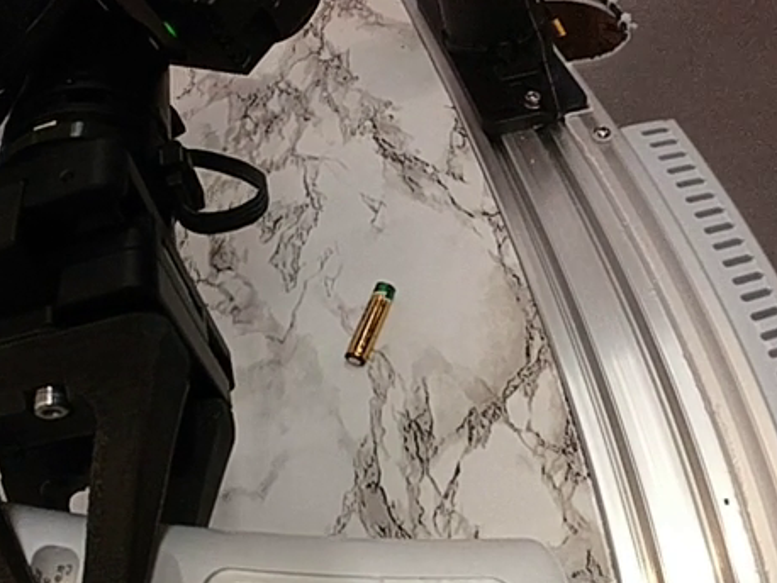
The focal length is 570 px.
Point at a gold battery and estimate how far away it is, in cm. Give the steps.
Pixel: (363, 339)
Endpoints: (353, 364), (390, 283)
Apparent size = √((390 - 353)² + (364 - 283)²) = 89 px
Actual size ≈ 4.5 cm
Distance from the camera = focal length × actual size / apparent size = 570 × 4.5 / 89 = 28.8 cm
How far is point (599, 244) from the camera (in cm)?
26.2
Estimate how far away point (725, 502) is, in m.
0.19
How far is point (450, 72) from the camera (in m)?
0.36
